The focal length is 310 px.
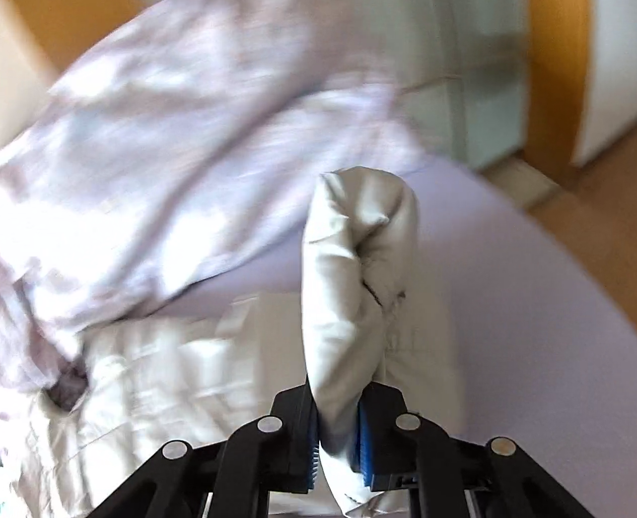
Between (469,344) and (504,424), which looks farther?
(469,344)

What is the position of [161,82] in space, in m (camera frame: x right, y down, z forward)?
(-0.161, -0.184, 0.251)

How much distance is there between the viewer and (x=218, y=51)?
0.25 m

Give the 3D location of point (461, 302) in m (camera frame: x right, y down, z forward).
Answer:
(0.120, 0.035, 0.239)

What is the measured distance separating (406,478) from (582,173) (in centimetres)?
165.1

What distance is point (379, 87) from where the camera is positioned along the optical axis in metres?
0.30

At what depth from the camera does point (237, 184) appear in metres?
0.30

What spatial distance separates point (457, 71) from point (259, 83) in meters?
0.85

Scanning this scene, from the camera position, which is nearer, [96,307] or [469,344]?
[469,344]

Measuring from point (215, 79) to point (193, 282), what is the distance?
246 millimetres

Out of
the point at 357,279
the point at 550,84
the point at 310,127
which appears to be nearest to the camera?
the point at 357,279

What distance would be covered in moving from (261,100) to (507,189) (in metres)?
1.24

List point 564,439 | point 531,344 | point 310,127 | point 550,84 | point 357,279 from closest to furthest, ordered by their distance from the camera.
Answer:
point 357,279
point 564,439
point 531,344
point 310,127
point 550,84

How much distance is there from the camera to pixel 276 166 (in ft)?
0.99

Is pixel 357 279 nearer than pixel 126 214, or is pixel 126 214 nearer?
pixel 357 279

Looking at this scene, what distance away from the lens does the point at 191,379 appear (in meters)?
0.28

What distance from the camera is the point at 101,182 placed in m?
0.26

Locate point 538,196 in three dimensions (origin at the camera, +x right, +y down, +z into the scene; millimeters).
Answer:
(937, -293, 1072)

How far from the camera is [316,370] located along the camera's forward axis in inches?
3.60

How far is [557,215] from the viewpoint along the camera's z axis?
992 mm

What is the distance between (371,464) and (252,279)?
298 mm

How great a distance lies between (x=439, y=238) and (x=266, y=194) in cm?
17.8

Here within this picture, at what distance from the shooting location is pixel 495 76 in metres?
0.85
